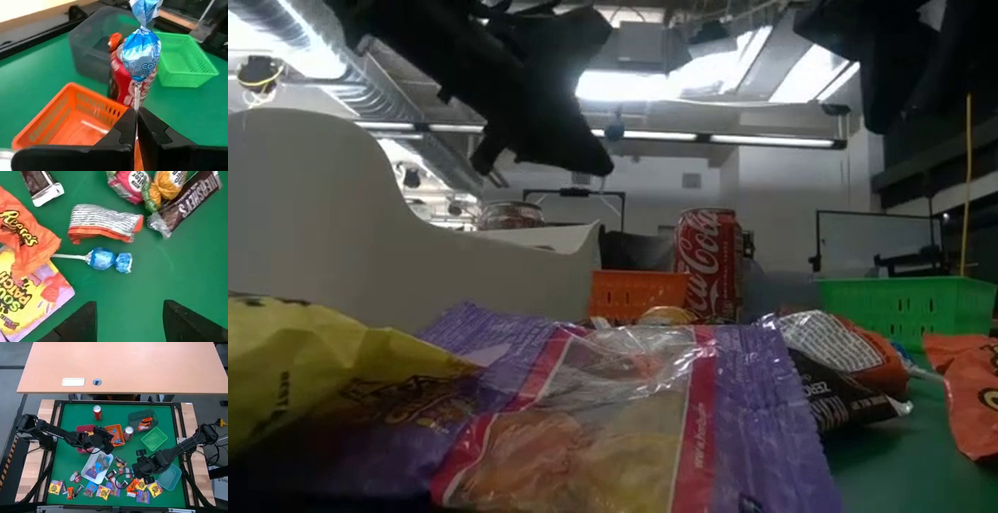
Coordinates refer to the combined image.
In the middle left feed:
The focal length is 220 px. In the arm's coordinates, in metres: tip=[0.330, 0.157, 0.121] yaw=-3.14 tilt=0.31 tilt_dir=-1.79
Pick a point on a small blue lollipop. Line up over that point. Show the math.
Small blue lollipop: pixel (99, 258)
Where the gripper would land: (107, 288)
Offset right in the picture ≈ -0.009 m
Offset up in the picture ≈ 0.030 m
Picture right, in the arm's axes = (cos(yaw), sin(yaw)) = (cos(-3.14), sin(-3.14)) = (-1.000, -0.002)
Picture up, in the arm's axes = (-sin(yaw), cos(yaw)) = (0.002, -1.000)
Move = offset right × picture right + offset up × picture up = -0.009 × (-1.000, -0.002) + 0.030 × (0.002, -1.000) = (0.009, -0.030) m
New position = tip + move = (0.330, 0.157) + (0.009, -0.030) = (0.339, 0.127) m
Distance to move = √(0.009² + (-0.030)²) = 0.031 m
Lined up before the move (within 0.02 m)? 0.031 ≥ 0.02, so no
